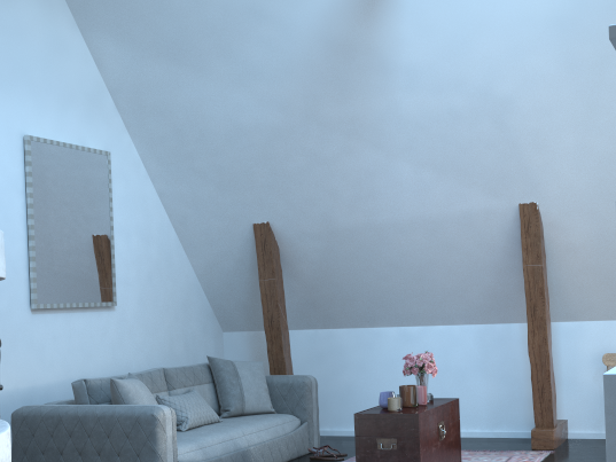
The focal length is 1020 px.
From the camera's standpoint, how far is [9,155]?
6.94 meters

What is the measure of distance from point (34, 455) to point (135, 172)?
276 centimetres

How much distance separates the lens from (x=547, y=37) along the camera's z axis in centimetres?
670

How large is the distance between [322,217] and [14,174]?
8.03 ft

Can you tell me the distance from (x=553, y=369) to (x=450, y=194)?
5.17 feet

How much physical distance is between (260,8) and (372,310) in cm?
282

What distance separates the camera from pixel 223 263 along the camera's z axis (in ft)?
29.1

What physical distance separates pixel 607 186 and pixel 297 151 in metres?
2.33

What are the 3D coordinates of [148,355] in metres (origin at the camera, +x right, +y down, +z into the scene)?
(-1.29, 1.02, 8.27)

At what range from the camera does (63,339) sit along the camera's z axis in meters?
7.30

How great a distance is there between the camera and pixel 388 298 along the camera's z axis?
8563 millimetres

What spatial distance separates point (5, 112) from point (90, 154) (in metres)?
0.89

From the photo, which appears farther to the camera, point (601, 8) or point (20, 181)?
point (20, 181)

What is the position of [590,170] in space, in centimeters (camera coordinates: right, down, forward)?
(201, -43, 722)

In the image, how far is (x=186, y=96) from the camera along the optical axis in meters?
7.86

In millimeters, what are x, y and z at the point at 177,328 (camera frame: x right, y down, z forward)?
(-1115, 835, 8701)

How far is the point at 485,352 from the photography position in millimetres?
8418

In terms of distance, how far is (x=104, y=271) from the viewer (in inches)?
305

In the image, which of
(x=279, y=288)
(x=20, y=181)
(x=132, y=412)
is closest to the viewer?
(x=132, y=412)

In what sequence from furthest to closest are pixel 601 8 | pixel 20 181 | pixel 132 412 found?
pixel 20 181, pixel 601 8, pixel 132 412

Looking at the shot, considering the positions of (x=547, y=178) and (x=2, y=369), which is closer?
(x=2, y=369)

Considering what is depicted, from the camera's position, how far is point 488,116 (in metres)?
7.19

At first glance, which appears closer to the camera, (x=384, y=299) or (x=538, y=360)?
(x=538, y=360)
